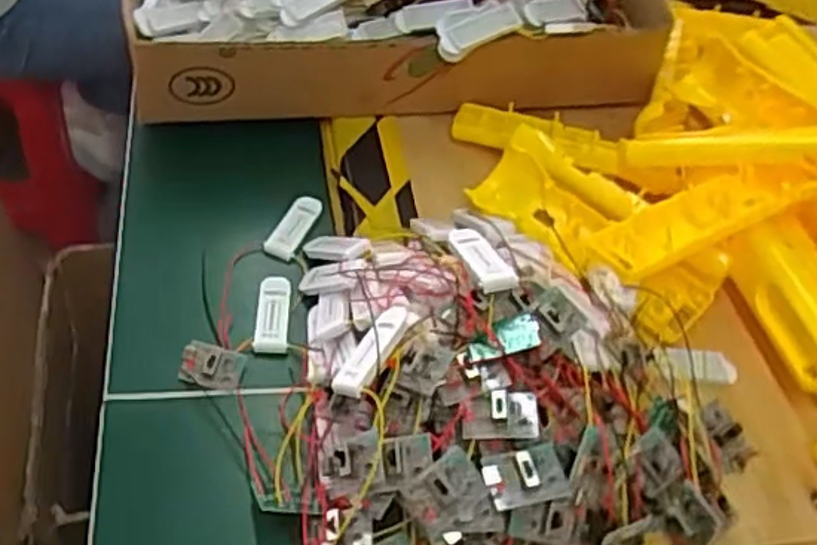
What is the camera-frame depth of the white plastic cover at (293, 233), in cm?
59.8
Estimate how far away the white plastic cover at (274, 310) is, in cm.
54.1
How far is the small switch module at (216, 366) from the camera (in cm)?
51.3
